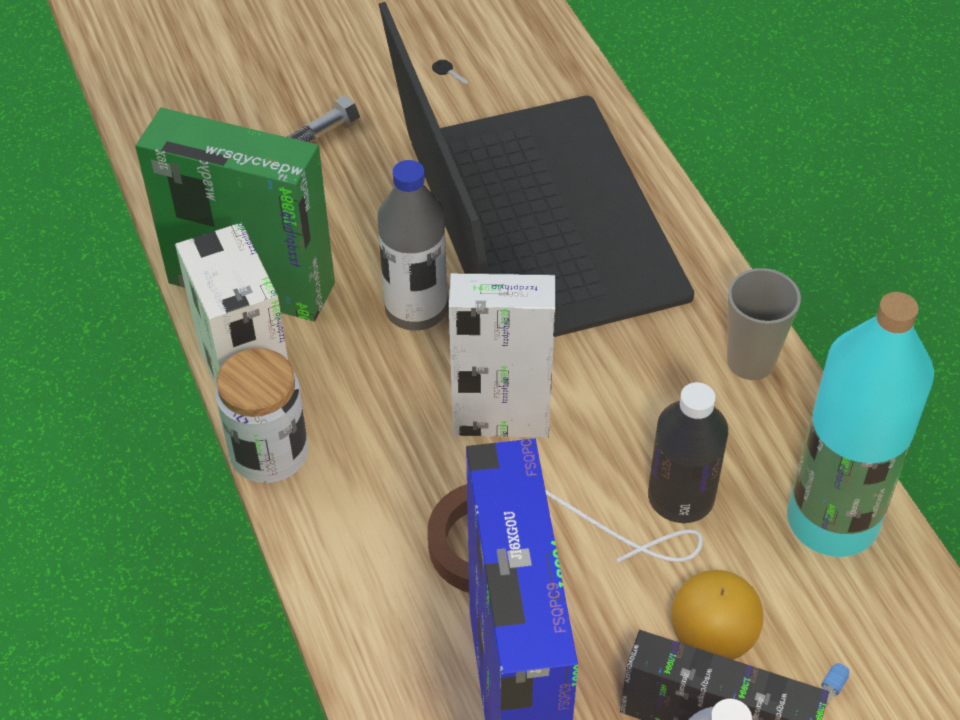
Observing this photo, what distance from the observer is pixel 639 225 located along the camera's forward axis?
1741 millimetres

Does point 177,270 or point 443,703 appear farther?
point 177,270

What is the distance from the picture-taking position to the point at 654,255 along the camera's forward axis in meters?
1.714

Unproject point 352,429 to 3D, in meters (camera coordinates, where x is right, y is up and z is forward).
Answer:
(-0.126, -0.069, 1.592)

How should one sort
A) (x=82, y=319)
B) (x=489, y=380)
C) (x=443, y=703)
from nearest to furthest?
(x=443, y=703), (x=489, y=380), (x=82, y=319)

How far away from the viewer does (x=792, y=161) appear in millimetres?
3055

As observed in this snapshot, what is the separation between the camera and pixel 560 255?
1.714 metres

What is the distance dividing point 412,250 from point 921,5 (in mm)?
2110

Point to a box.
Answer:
[229,296]

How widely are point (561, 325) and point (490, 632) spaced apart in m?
0.521

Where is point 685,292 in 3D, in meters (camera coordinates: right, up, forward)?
(0.215, 0.071, 1.682)

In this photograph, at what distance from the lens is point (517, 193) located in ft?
5.808

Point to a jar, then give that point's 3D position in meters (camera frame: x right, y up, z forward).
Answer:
(262, 415), at (-0.198, -0.051, 1.466)

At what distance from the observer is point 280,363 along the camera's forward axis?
1487 millimetres

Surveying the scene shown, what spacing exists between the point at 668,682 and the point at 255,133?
0.653m

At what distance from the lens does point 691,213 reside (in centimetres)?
176.8

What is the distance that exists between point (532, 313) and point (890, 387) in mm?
320

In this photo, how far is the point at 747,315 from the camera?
162.3cm

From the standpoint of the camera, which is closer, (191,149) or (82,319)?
(191,149)
